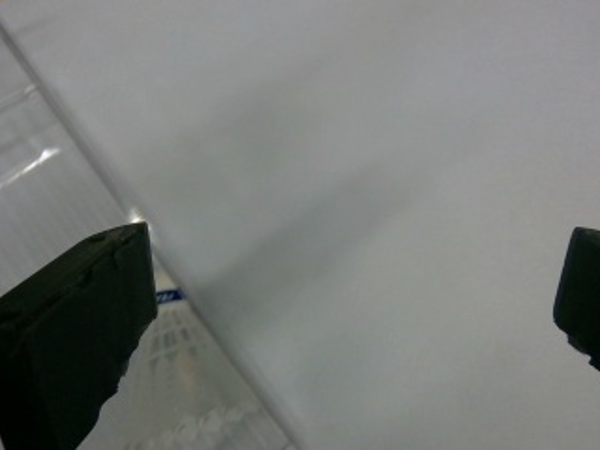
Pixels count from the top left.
**is the spot at (x=342, y=17) further away than 40 centimetres from cam**
No.

**How far away does the spot at (x=465, y=235) sit from the point where this was shot, in cm?**
Around 24.4 centimetres.

**How far would I have to move to get from the spot at (x=87, y=85) to the spot at (x=81, y=44) in a straight line, in cm?**
Around 2.7 centimetres.

**What is the depth value of the spot at (x=87, y=85), in cm?**
Around 23.8 centimetres.

